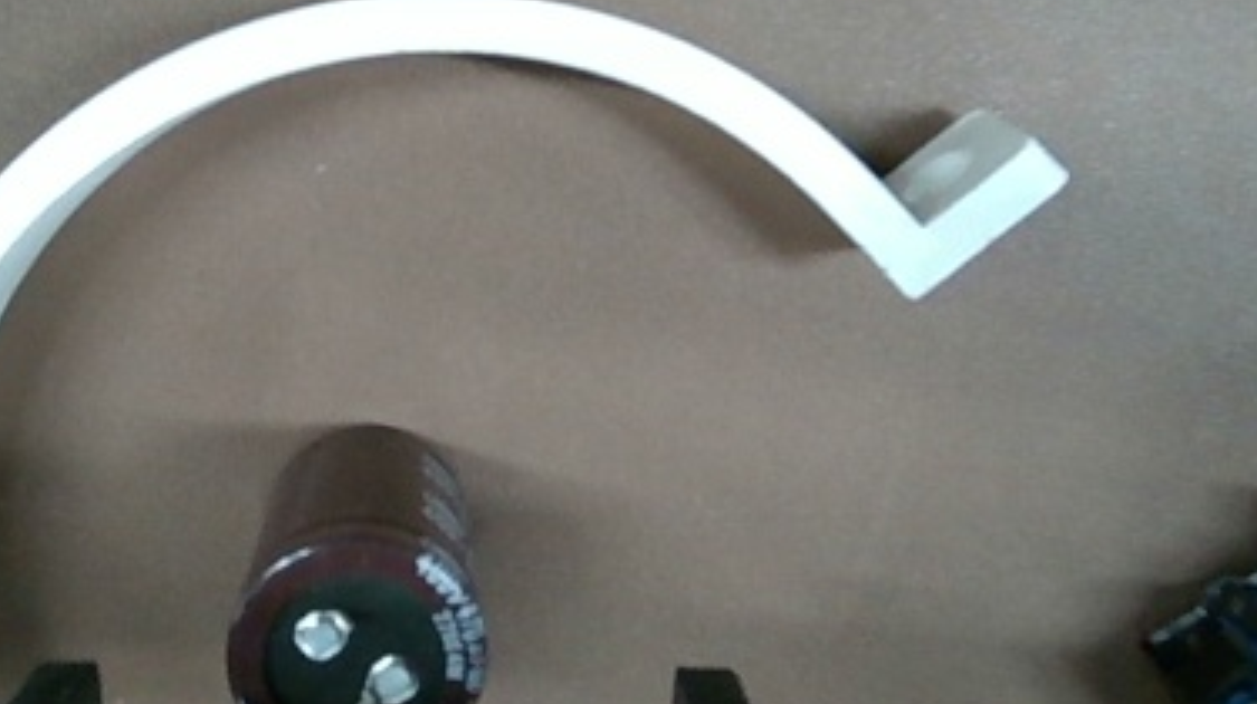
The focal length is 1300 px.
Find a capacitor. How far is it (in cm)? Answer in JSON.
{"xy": [363, 601], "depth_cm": 14.9}
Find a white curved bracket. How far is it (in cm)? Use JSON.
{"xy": [72, 159], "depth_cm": 16.0}
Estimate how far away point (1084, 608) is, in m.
0.204
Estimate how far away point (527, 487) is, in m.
0.196
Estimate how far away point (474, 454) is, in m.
0.195
